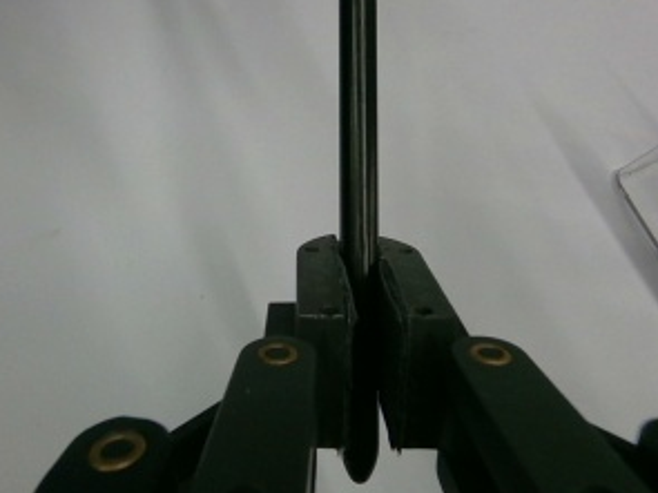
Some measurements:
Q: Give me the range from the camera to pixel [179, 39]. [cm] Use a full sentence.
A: From where the picture was taken, pixel [179, 39] is about 19.5 centimeters away.
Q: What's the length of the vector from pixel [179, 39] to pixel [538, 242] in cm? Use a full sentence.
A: A straight line from pixel [179, 39] to pixel [538, 242] would be 17.1 centimeters long.
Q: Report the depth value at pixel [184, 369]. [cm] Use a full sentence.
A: The distance between the lens and pixel [184, 369] is 15.1 centimeters.
